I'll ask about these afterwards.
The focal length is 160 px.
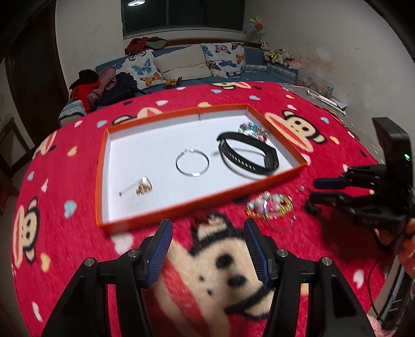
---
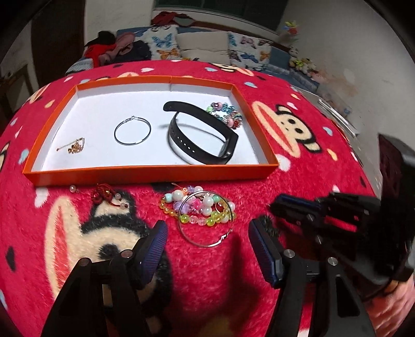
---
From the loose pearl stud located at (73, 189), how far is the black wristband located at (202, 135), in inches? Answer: roughly 6.7 inches
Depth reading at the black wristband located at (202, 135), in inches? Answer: roughly 8.0 inches
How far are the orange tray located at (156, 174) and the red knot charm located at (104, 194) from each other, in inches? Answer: roughly 2.2 inches
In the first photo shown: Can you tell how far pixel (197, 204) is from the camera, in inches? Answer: roughly 6.8 inches
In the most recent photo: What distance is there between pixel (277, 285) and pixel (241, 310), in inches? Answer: roughly 2.8 inches
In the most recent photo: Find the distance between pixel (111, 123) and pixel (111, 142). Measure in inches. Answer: roughly 1.5 inches
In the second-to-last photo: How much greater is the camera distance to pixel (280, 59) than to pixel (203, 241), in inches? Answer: roughly 54.3 inches
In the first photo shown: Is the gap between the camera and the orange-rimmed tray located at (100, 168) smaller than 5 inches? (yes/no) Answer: no
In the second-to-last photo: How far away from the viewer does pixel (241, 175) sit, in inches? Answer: roughly 9.0 inches
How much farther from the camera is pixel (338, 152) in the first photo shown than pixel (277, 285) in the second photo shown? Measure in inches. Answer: 8.6 inches
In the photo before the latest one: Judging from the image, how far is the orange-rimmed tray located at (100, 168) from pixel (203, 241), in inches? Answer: roughly 6.8 inches
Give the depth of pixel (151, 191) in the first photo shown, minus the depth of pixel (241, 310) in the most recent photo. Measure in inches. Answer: 3.9 inches
